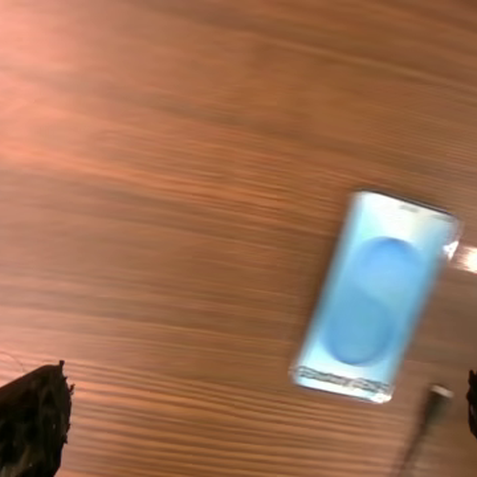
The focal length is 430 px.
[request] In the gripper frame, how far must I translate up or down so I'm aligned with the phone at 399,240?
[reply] down by 2.2 inches
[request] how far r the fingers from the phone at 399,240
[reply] 8.5 inches
